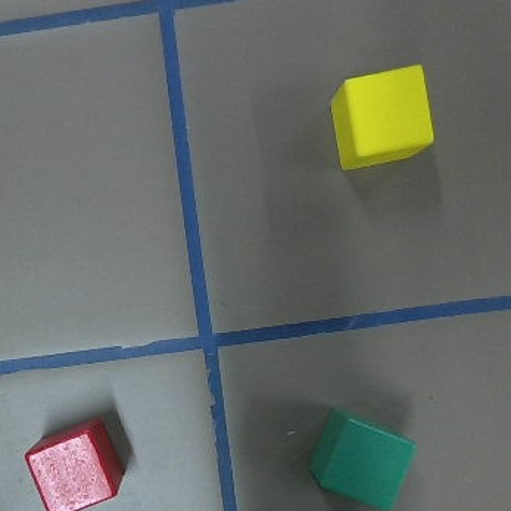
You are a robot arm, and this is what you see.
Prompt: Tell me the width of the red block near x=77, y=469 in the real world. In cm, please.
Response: Approx. 5.9 centimeters.

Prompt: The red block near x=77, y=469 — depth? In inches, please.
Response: Approx. 18.0 inches.

